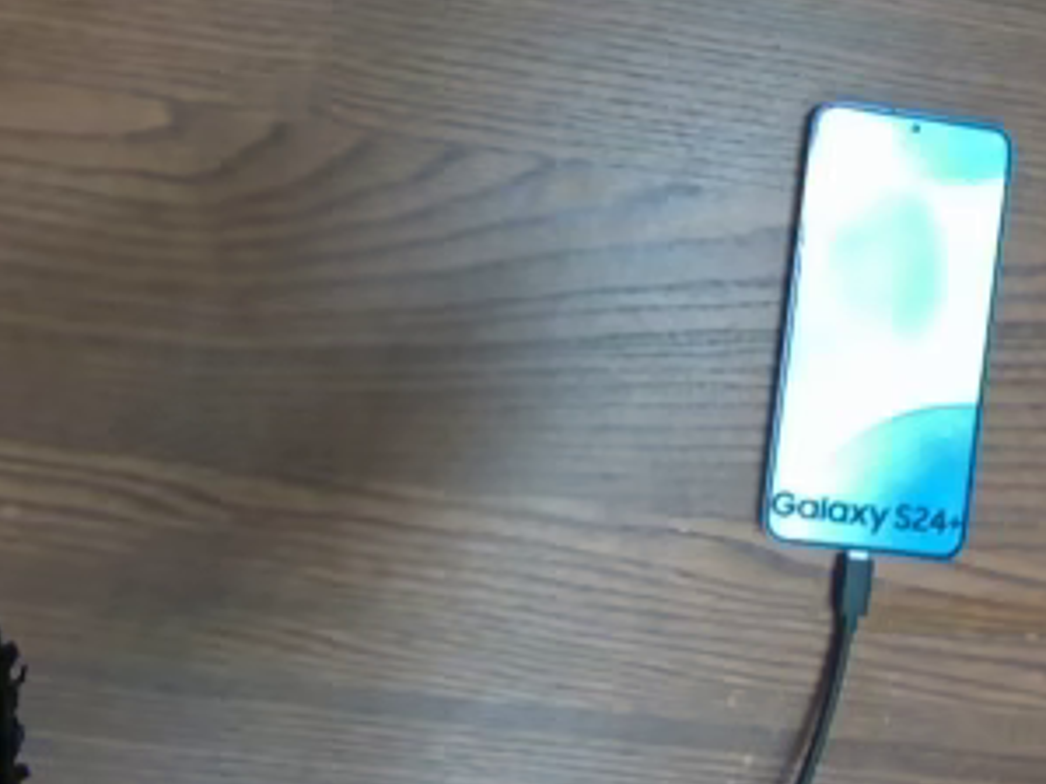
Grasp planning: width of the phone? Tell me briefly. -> I'd estimate 75 mm.
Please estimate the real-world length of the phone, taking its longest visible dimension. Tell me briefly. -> Looks like 156 mm.
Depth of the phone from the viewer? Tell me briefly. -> The depth is 408 mm.
